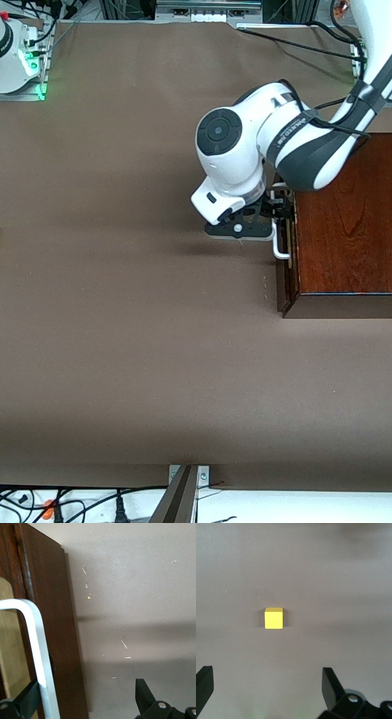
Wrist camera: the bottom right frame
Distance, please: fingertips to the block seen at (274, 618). That's about 0.344 m.
